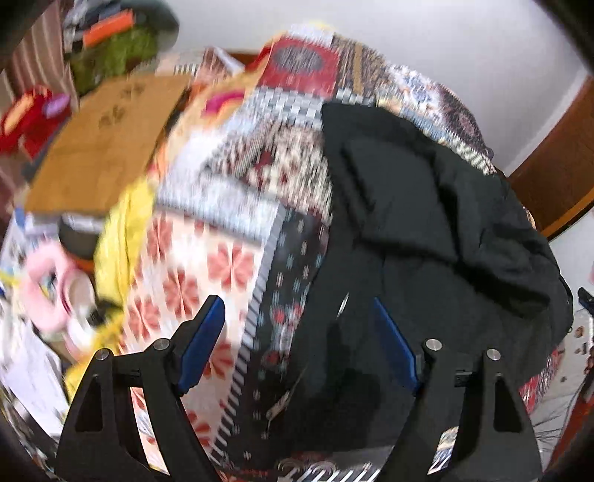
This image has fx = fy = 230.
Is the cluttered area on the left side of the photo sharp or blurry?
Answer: Blurry
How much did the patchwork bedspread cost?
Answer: The photo can't show what the bedspread cost.
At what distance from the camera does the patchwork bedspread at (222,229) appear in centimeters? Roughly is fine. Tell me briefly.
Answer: Looks like 19 centimeters.
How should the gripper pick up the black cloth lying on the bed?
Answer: Pinch a raised fold and lift
